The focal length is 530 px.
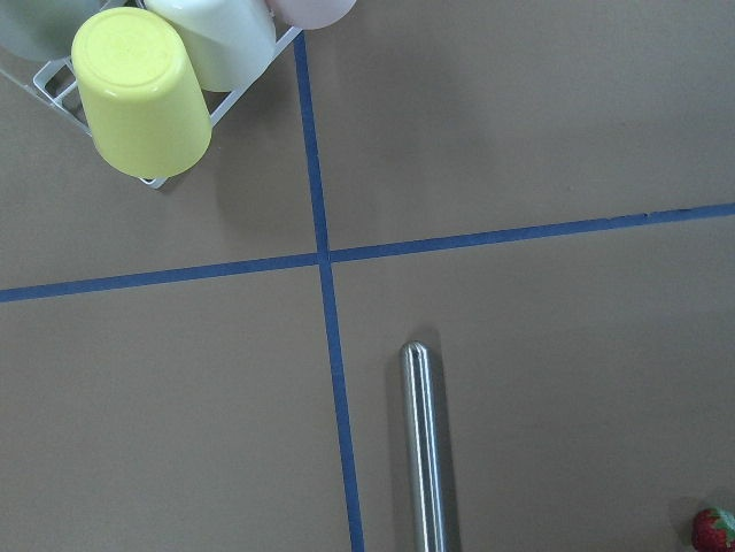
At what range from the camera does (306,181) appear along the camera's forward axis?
17.03 inches

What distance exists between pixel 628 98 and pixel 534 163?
3.84 inches

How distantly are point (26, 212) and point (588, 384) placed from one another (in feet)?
1.54

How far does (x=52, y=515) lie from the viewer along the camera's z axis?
0.41 m

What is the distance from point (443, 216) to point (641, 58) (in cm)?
21.4

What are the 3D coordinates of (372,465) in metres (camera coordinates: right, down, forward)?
(0.004, 0.145, 0.416)

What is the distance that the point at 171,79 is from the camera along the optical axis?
0.29 metres

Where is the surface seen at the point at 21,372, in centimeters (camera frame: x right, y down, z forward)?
(-27.2, 7.3, 41.8)

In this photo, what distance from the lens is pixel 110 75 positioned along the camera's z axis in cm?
27.5

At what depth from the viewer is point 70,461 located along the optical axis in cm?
41.3

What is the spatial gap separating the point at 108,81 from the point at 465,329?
0.971 feet

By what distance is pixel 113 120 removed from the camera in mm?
294

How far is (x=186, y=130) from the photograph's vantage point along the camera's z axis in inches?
12.71

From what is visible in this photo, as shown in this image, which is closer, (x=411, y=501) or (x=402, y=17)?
(x=411, y=501)

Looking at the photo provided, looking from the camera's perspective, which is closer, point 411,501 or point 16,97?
point 411,501

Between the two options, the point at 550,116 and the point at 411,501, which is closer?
the point at 411,501

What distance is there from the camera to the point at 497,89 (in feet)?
1.45

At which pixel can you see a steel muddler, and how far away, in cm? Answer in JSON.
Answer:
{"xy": [423, 447], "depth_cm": 40.2}
